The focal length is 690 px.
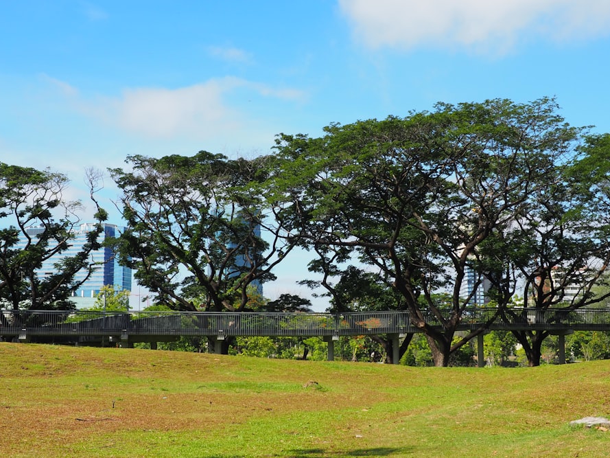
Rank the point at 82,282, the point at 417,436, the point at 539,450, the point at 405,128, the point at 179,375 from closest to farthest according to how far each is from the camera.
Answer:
the point at 539,450, the point at 417,436, the point at 179,375, the point at 405,128, the point at 82,282

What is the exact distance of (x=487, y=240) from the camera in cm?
3390

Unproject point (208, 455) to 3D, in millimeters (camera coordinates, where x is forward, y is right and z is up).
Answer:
(10328, -1427, -3366)

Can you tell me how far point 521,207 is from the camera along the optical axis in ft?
108

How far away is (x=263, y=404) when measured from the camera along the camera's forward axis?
57.6ft

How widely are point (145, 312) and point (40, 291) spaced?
28.3ft

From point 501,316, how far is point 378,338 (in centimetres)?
649

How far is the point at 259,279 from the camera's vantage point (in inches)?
1570

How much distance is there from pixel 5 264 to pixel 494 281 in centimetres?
2509

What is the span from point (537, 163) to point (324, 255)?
480 inches

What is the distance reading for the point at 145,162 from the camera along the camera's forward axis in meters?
36.6

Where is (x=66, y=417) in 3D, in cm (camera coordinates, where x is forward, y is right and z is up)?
(1384, -473, -375)

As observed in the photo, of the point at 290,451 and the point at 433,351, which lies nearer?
the point at 290,451

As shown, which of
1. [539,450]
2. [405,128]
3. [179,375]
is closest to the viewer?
[539,450]

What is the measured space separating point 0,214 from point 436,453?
31408 millimetres

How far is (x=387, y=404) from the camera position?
1800 centimetres

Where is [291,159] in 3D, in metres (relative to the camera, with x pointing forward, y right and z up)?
(34.36, -0.64, 3.43)

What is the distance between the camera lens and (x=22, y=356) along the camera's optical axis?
80.1 feet

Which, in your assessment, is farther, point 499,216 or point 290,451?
point 499,216

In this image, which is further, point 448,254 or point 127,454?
point 448,254

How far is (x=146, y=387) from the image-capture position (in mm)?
20904

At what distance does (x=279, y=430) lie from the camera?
13025 millimetres

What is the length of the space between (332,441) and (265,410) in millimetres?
4461
